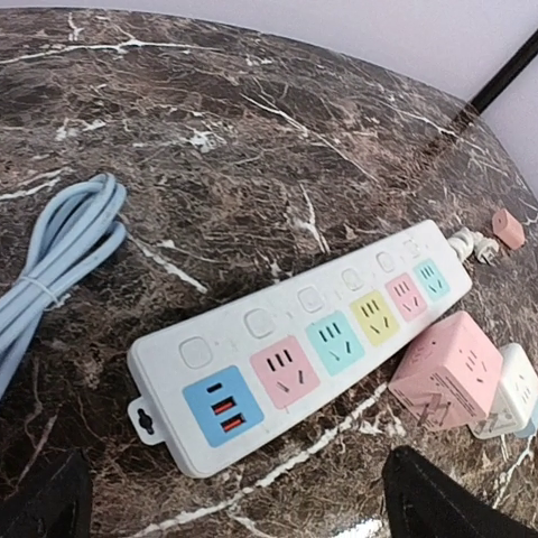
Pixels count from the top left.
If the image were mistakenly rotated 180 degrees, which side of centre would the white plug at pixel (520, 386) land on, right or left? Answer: left
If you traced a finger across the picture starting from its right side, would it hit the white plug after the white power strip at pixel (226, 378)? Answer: no
